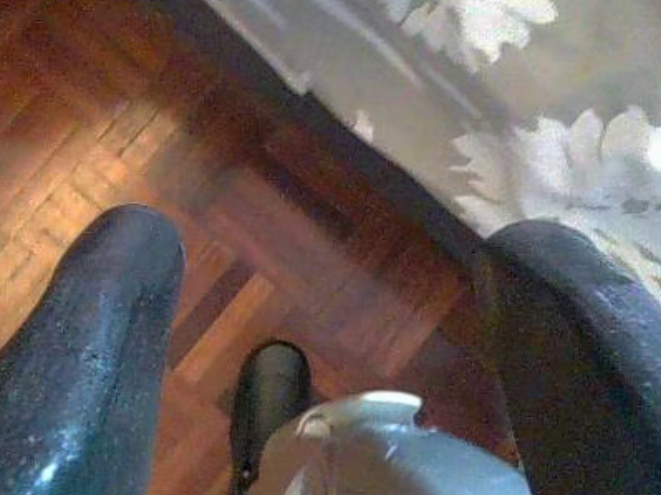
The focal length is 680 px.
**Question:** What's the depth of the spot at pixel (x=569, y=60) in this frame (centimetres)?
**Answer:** 27.2 cm

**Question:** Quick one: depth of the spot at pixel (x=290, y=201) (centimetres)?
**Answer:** 64.9 cm

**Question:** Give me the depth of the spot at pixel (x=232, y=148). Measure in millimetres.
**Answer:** 640 mm

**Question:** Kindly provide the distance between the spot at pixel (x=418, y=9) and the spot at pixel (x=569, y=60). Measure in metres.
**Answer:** 0.067 m

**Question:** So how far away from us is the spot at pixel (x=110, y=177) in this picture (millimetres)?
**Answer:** 623 mm

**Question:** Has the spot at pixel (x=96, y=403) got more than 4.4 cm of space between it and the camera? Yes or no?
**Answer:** yes

